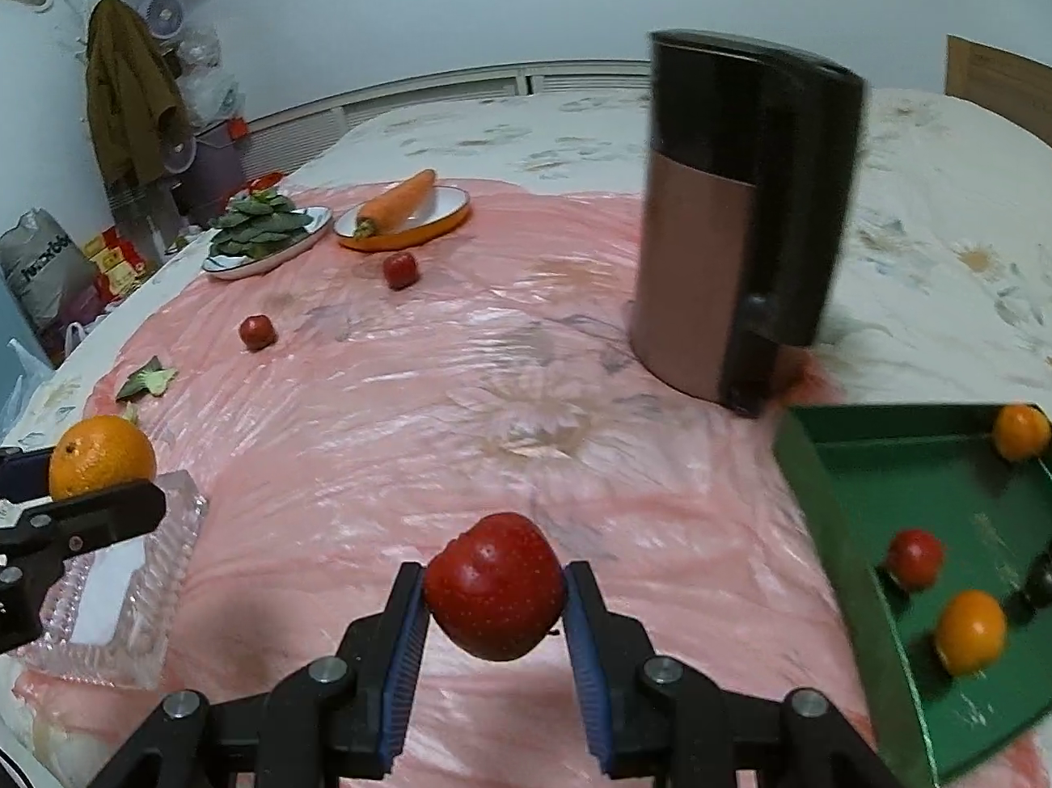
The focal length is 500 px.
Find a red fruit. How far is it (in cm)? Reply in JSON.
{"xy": [494, 587], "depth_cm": 9.8}
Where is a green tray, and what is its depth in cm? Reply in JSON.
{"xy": [904, 436], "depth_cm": 25.4}
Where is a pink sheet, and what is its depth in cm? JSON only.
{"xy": [426, 421], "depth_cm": 31.0}
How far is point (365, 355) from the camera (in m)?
0.374
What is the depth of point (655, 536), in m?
0.231
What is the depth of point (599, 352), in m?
0.352
